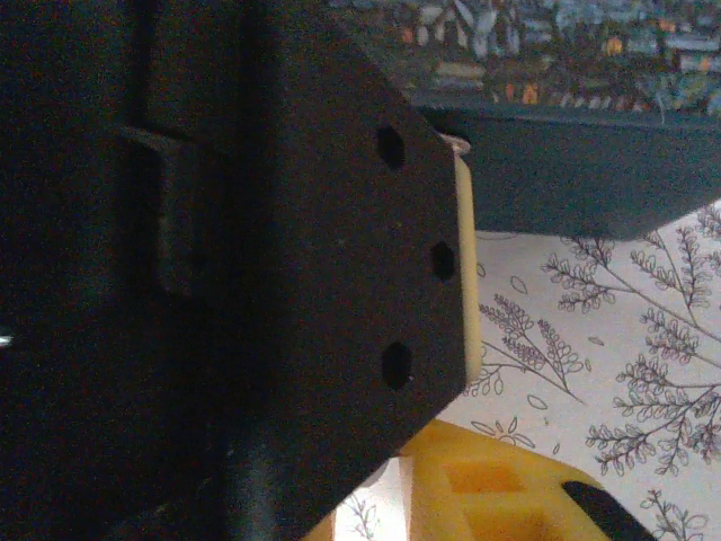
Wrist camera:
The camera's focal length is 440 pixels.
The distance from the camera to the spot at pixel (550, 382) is 13.7 centimetres.
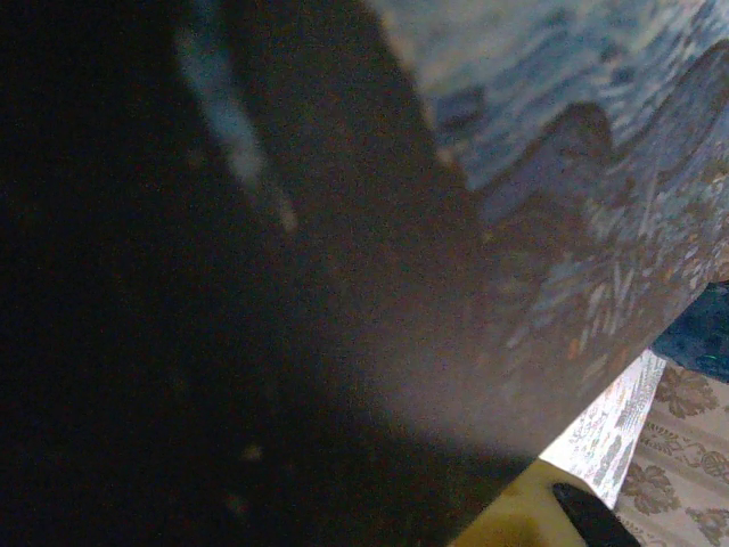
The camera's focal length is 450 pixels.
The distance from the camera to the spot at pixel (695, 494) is 54.6 centimetres.
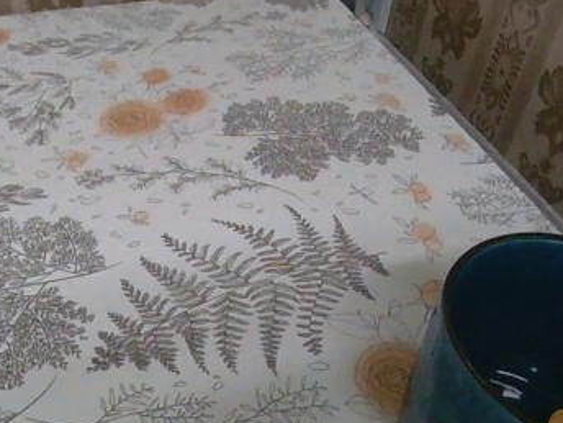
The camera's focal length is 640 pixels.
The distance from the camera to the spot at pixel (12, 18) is 50.2 centimetres.
